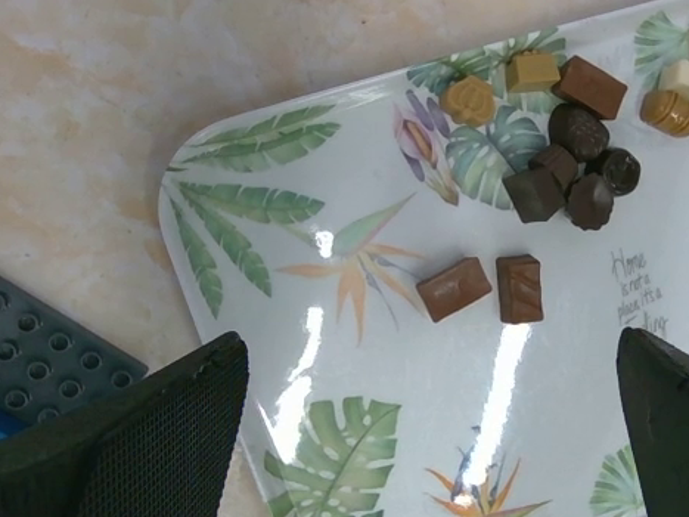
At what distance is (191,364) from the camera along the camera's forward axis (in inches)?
4.87

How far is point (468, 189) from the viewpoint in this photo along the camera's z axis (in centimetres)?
33.5

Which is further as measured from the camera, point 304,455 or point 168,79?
point 304,455

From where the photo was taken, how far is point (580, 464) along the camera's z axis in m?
0.361

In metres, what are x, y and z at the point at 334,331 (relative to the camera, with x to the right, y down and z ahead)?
(-0.004, 0.038, 0.334)

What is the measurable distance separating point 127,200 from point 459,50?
0.601 feet

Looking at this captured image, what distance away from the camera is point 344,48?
32.6 cm

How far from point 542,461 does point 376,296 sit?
0.458 feet

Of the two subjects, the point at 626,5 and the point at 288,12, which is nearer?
the point at 288,12

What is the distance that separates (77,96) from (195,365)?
0.756ft

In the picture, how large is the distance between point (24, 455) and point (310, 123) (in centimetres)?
25.6

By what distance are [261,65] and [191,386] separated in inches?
9.25

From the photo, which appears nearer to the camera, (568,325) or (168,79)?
(168,79)

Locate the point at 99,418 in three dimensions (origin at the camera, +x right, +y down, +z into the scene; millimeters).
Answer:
(-35, 24, 99)

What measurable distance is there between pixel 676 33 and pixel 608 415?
226mm

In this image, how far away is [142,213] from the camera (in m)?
0.321

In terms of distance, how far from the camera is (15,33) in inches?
12.04

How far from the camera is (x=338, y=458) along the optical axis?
34.2 centimetres

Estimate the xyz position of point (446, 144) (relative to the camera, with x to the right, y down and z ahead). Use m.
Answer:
(0.054, -0.060, 0.332)

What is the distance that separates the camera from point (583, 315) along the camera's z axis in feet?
1.150

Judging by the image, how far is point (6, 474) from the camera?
7.3cm
